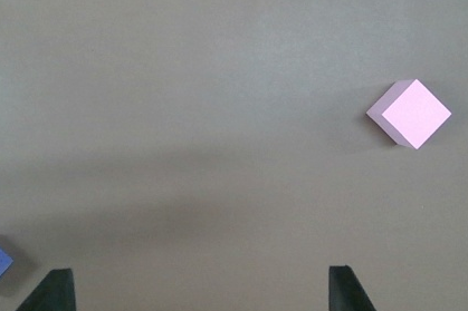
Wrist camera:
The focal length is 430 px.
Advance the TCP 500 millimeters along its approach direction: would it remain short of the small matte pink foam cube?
No.
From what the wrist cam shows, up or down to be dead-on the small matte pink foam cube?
Up.
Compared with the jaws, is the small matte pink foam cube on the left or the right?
Right.
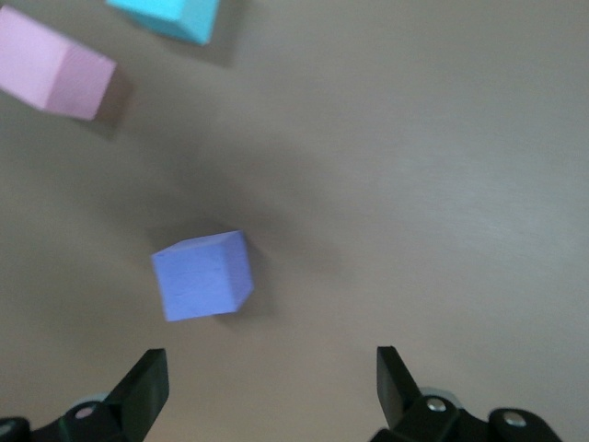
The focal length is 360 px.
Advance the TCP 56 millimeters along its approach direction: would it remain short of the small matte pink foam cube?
Yes.
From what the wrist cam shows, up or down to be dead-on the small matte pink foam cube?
Up.
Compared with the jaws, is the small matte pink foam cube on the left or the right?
Left.
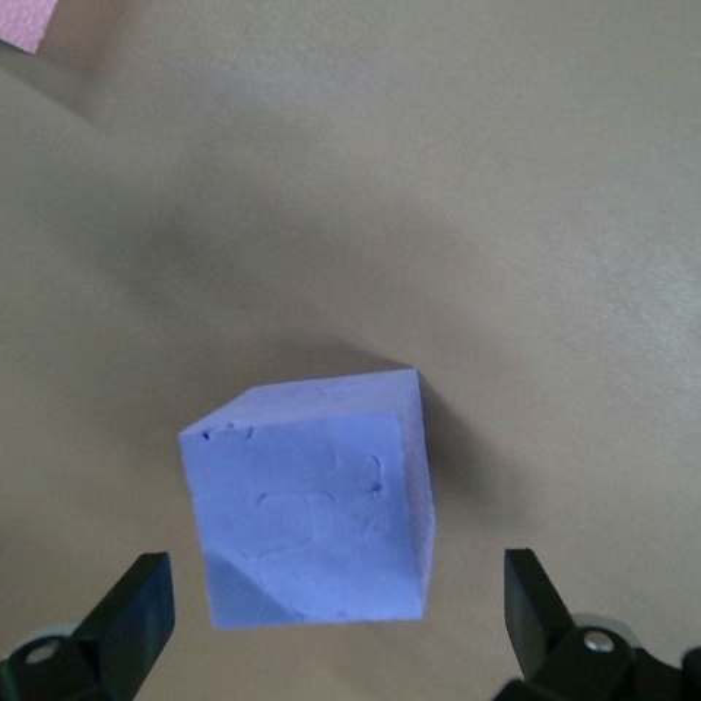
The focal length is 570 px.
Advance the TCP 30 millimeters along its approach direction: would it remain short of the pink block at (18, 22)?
Yes.
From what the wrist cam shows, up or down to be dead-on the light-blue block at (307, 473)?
Up.
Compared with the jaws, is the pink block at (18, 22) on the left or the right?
Left.
